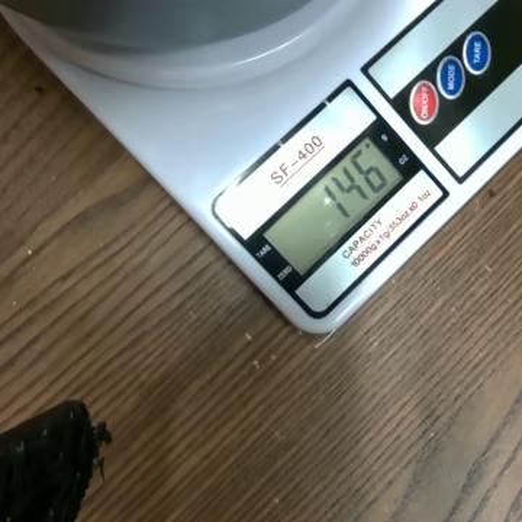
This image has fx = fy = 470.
Operator: how far is the scale at <340, 160> away from the gripper tips
Robot: 3.9 inches
